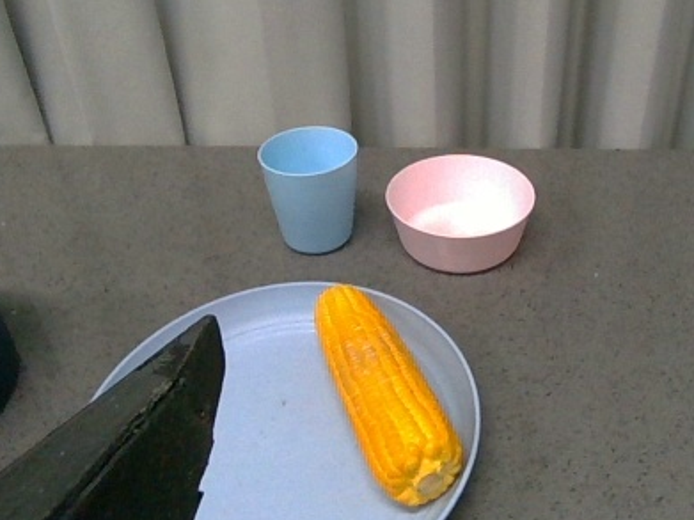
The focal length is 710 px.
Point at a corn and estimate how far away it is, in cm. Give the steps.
Position in the image: (386, 389)
Opposite edges: (346, 411), (423, 374)
Apparent span = √((423 − 346)² + (411 − 374)²) = 85 px
Real span ≈ 4.7 cm
Depth = focal length × real span ÷ apparent span = 710 × 4.7 ÷ 85 = 39.3 cm
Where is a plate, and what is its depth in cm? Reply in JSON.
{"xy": [274, 449], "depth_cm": 40.8}
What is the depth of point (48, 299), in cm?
53.3
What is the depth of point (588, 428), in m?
0.42
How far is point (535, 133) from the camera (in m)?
0.74
